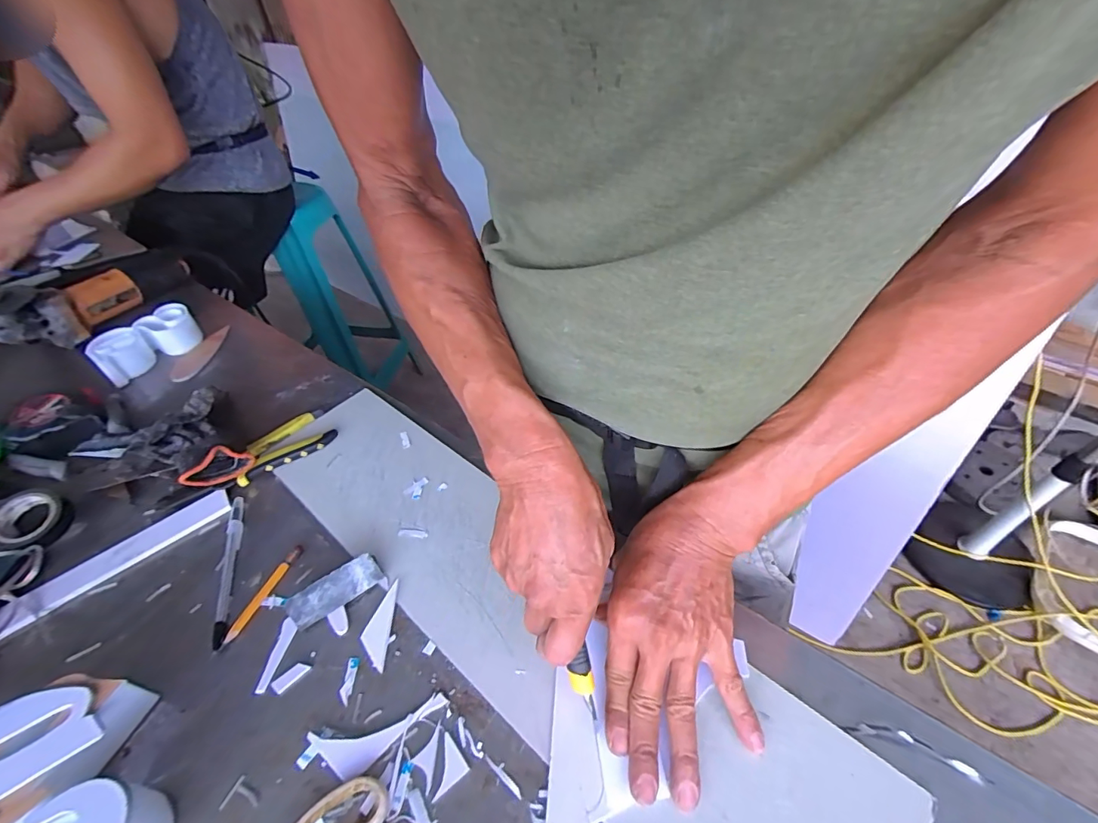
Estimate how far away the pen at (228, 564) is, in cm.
42.7
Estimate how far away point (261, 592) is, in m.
0.40
